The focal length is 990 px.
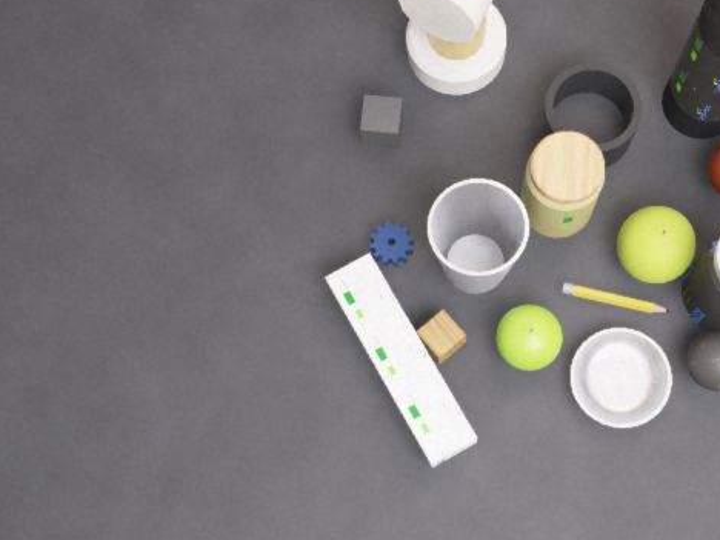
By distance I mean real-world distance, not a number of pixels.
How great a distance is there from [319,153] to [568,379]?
0.33 metres

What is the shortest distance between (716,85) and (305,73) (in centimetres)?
40.2

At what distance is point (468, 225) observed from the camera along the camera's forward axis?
3.058 feet

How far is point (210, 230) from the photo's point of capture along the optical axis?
38.66 inches

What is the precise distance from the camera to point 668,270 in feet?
2.88

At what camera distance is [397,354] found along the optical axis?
2.934 feet

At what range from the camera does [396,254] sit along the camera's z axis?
940mm

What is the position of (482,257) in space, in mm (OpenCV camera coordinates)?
(117, -12, 945)

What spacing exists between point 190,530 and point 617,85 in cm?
58.0

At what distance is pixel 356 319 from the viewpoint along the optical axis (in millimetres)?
907

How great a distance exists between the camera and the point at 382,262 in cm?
95.7

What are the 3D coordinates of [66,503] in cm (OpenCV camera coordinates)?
(-26.9, 21.5, 92.0)

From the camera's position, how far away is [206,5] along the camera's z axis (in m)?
1.05

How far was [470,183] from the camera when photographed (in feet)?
2.81

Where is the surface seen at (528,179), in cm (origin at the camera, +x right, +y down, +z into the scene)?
(15.0, -8.1, 87.8)
